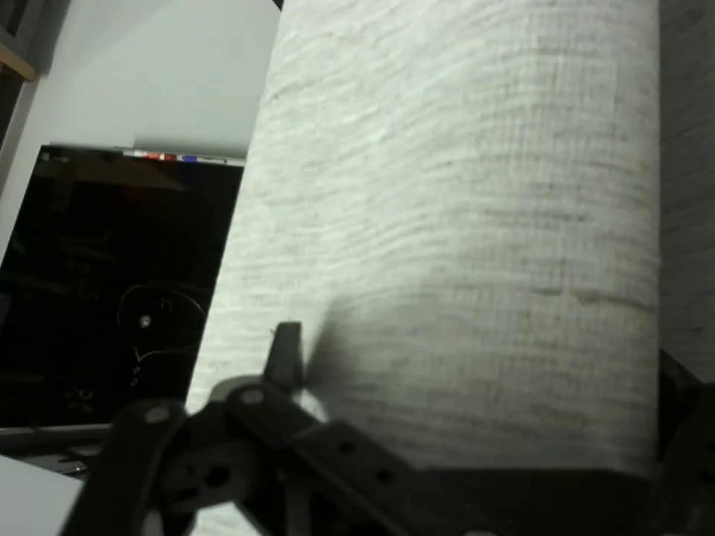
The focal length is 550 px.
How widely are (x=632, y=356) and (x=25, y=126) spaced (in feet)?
7.908

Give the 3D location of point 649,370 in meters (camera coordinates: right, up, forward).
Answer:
(0.068, -0.024, 0.129)

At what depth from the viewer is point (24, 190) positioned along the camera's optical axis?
197.0 cm

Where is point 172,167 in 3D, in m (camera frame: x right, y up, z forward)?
(-0.627, 0.339, 1.833)

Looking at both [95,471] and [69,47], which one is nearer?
[95,471]

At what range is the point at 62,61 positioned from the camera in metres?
2.084

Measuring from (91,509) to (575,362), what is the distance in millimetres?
99

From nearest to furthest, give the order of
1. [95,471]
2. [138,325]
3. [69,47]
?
[95,471] < [138,325] < [69,47]

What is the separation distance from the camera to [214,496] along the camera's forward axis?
0.114m

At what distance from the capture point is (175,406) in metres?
0.110

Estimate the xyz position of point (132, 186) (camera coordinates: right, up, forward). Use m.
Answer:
(-0.769, 0.279, 1.851)

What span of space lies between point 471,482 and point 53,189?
2.187 m

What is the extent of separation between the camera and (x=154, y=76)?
194.6 cm

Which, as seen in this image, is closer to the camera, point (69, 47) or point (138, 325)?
point (138, 325)

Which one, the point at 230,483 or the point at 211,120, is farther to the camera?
the point at 211,120

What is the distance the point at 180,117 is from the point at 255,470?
193.9 centimetres

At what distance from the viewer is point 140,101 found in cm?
193.6

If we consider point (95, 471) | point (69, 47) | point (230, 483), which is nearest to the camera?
point (95, 471)

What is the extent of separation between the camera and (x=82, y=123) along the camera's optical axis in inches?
77.97

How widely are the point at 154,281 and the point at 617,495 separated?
1.760 metres

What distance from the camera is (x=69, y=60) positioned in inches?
81.68

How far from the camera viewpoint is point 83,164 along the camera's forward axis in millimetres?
1939

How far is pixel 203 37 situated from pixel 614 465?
6.891ft
